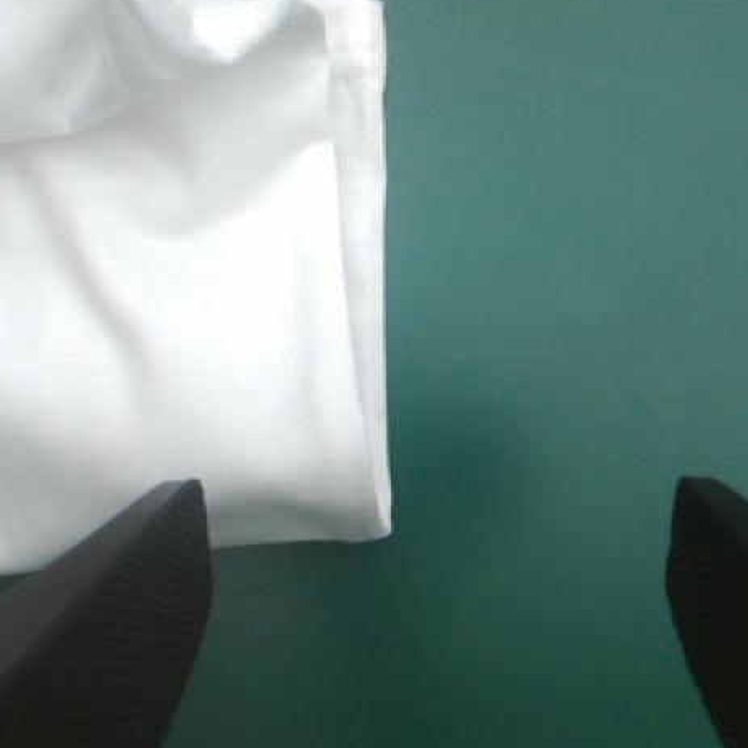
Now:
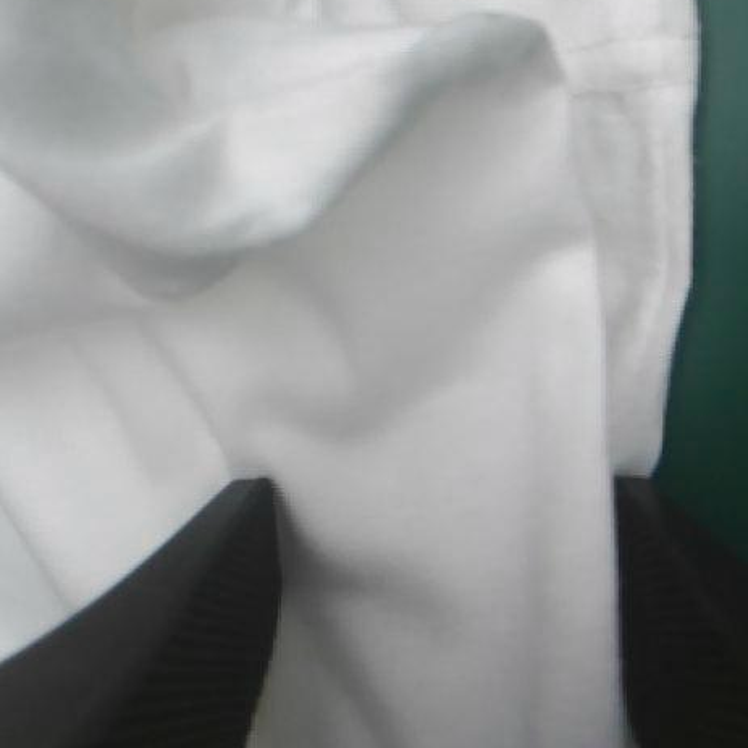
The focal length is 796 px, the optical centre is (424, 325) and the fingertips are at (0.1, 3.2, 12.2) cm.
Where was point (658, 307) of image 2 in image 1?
[369, 193]
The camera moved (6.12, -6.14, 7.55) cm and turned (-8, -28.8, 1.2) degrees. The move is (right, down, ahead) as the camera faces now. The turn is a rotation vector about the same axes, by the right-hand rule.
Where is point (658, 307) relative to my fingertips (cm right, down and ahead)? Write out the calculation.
Same point in image 1: (369, 193)
Lens distortion: small
Corrected for the turn = (369, 193) rotated by (8, 28.8, -1.2) degrees = (795, 50)
Shift in y = 50 - 307 = -257 px
Pixels from centre = 50 - 325 = -275 px
Depth = (focal length · move down - pixels from centre · move ahead) / shift = (796 · (-6.14) - (-275) · 7.55) / (-257) = (-4887.44 - (-2076.25)) / (-257) = -2811.19 / (-257) = 10.9 cm
Right of the camera = (x - centre x) · depth / focal length = (658 - 424) · 10.9 / 796 = 3.2 cm
Down from the camera = (y - centre y) · depth / focal length = (307 - 325) · 10.9 / 796 = -0.2 cm
Offset = (right, down, depth) - fingertips = (3.2, -0.2, 10.9) - (0.1, 3.2, 12.2) = (3.1, -3.4, -1.3) cm
Would the fingertips close on that exact spot? no
